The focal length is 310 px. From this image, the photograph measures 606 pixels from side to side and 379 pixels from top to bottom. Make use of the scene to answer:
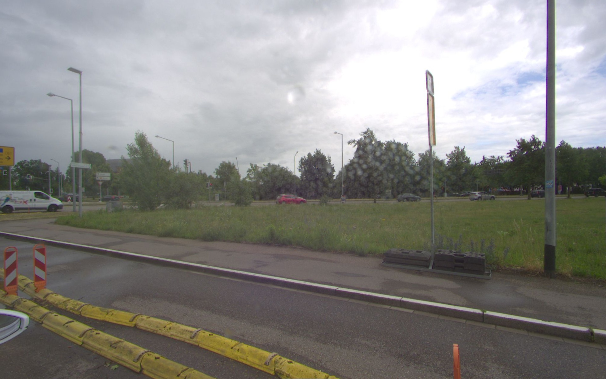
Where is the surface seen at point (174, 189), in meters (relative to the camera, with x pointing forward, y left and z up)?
(24.14, 10.07, 0.48)

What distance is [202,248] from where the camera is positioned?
27.8 feet

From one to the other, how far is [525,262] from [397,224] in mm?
8692

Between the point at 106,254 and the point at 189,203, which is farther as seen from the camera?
the point at 189,203

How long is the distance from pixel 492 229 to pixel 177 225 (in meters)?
12.0

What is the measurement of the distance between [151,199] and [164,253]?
17.8 metres

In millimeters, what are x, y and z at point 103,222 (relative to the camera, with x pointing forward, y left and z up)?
(13877, 8938, -1154)

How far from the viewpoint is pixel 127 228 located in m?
12.0

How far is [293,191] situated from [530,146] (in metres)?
46.4

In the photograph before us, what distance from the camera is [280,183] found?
2628 inches

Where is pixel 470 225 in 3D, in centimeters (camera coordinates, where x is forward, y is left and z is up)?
(1393, -750, -132)

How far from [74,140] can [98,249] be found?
24206mm

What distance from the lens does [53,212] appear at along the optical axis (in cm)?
2536

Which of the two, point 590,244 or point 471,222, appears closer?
point 590,244

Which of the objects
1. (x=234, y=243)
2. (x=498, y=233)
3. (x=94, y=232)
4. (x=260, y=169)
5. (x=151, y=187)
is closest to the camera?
(x=234, y=243)

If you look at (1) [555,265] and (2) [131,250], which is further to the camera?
(2) [131,250]

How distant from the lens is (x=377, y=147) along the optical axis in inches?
1759

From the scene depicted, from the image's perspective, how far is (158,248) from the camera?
336 inches

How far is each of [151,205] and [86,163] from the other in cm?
705

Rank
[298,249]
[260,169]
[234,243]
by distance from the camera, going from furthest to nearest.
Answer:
[260,169] → [234,243] → [298,249]

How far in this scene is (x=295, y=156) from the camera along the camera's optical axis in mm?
68368

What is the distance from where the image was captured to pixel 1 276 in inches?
716

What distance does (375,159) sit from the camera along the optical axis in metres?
43.3
